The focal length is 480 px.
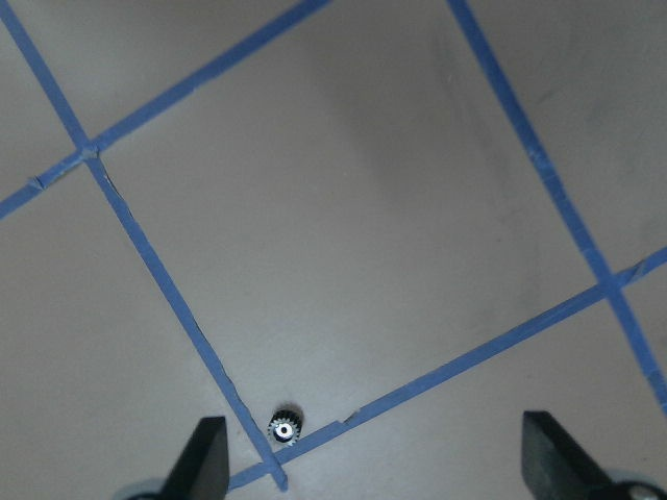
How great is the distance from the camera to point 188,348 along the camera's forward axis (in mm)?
325

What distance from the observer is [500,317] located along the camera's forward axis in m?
0.307

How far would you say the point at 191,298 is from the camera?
0.321 meters

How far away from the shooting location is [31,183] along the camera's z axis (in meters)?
0.318

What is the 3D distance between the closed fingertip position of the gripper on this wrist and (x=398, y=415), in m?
0.171

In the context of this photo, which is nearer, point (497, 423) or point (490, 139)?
point (490, 139)

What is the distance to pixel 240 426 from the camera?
329mm

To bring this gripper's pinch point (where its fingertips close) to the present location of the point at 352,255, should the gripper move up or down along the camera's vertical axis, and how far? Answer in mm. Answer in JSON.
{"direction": "up", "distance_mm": 54}

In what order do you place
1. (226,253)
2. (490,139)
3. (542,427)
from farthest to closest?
(226,253), (490,139), (542,427)

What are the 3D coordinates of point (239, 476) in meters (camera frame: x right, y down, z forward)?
(-0.066, 0.156, 0.334)

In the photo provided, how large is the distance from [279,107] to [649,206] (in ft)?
0.767

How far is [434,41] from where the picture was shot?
0.951 feet

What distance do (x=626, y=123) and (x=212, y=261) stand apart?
269 millimetres

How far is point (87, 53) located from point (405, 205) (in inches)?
8.81

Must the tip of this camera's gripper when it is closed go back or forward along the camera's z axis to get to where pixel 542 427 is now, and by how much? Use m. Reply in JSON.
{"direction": "back", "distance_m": 0.028}

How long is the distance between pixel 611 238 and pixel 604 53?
110 millimetres

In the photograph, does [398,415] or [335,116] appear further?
[398,415]

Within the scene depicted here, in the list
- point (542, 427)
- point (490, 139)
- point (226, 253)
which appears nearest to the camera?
point (542, 427)

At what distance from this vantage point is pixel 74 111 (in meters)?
0.311

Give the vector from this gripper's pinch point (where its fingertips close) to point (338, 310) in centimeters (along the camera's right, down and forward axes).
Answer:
(-1.0, -1.8, 15.4)

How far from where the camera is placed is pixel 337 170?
0.996 feet

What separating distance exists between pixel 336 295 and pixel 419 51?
15.8cm

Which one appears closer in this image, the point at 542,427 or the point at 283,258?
the point at 542,427

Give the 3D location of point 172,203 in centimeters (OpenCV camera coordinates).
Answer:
(-10.6, -3.0, 31.4)

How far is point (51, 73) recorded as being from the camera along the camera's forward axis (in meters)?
0.309

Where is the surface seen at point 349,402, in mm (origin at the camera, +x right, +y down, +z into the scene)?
(9, 101, 322)

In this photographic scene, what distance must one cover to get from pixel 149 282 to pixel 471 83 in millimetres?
240
